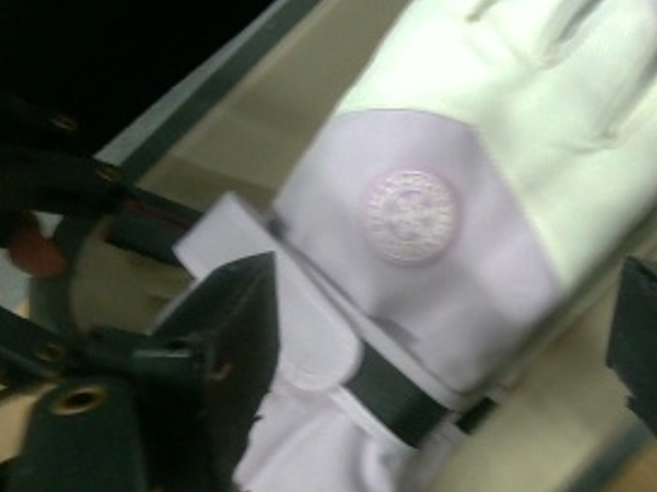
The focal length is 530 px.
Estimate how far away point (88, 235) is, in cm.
20.4
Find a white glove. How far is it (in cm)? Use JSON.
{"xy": [527, 114], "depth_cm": 15.7}
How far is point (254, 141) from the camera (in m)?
0.226
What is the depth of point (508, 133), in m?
0.158
